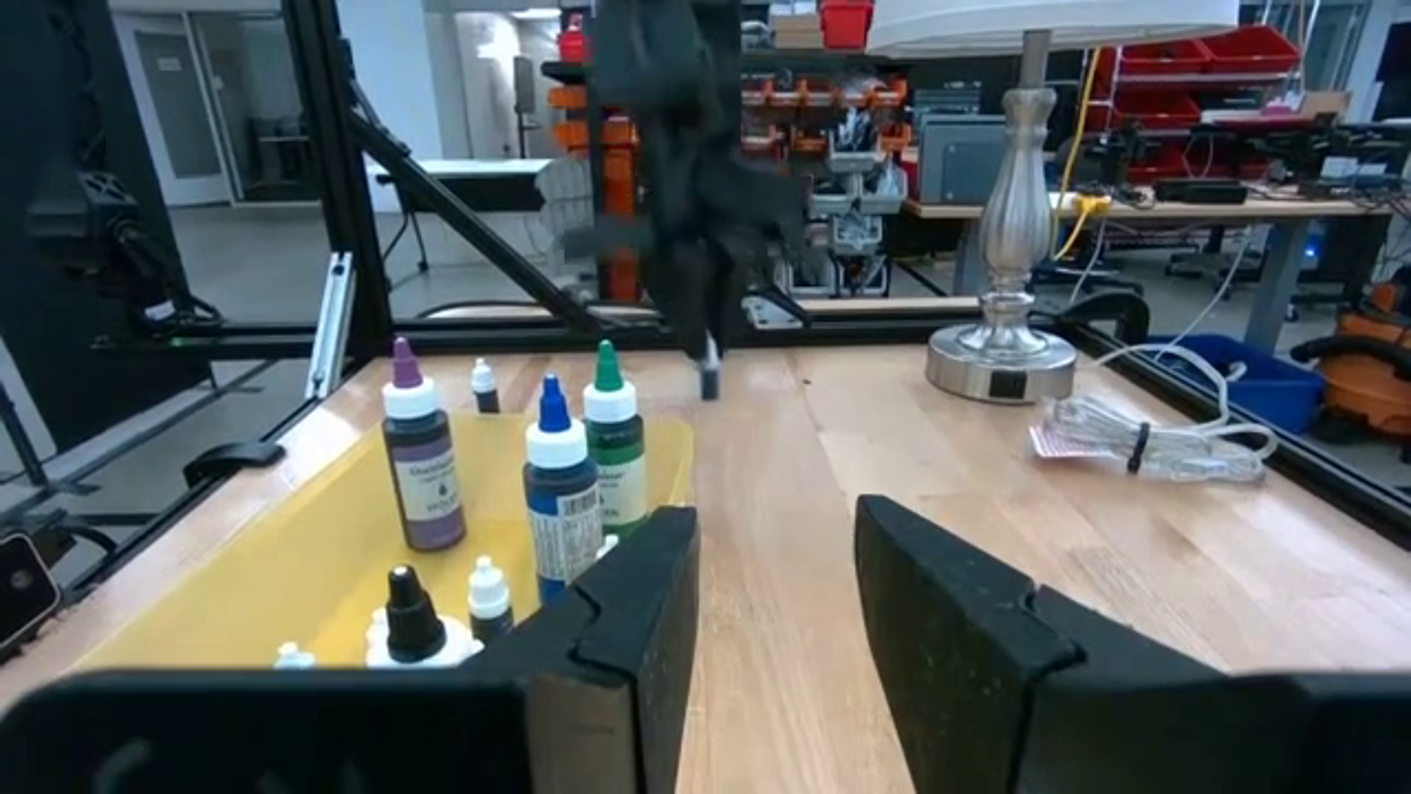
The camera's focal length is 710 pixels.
Question: Suppose the lamp at (1002, 362) leans over sideways onto the green-tipped bottle at (609, 398). Which side of the lamp at (1002, 362) should be propped, right or left, camera's view?
Answer: left

Question: Suppose the lamp at (1002, 362) gets bumped leftward in the photo. Does that move it toward the centre?
Answer: yes

Question: Which of the lamp at (1002, 362) or the green-tipped bottle at (609, 398) could the wrist camera touch with a longer straight move?
Answer: the lamp

Question: To stretch a string straight from the camera to one object, which needs the shorter string, the green-tipped bottle at (609, 398) or the lamp at (1002, 362)?
Answer: the green-tipped bottle

Question: Would the purple bottle at (413, 426) sit on the right once the photo is rotated through 180 degrees?
Answer: yes

